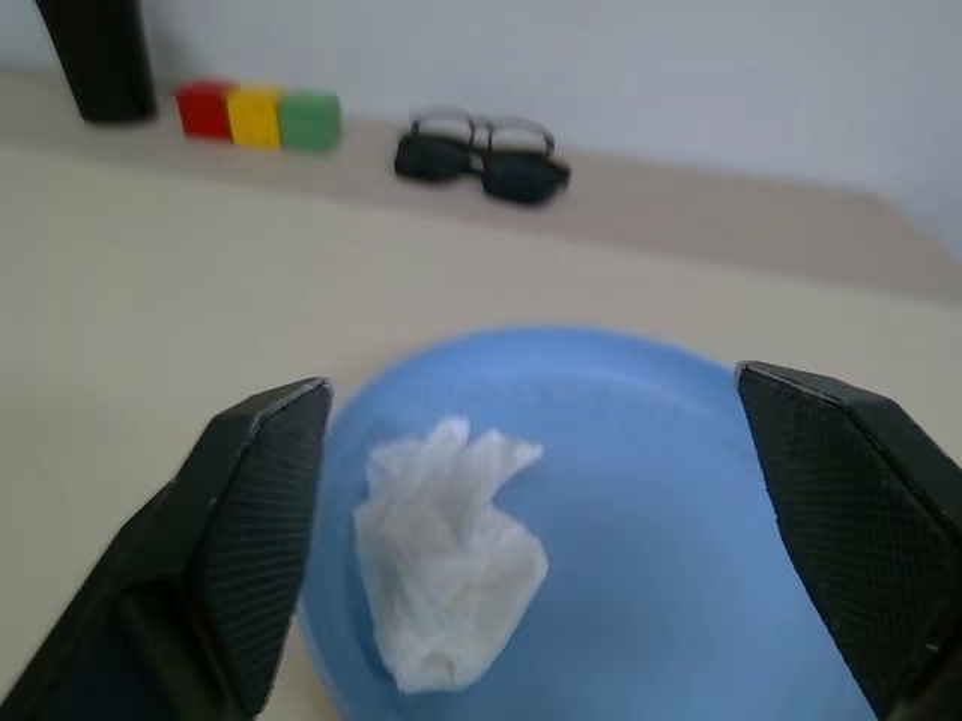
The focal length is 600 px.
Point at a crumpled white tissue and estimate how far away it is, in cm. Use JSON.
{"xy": [453, 558], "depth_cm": 18.6}
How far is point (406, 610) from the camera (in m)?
0.165
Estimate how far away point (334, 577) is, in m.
0.181
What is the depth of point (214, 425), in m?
0.074
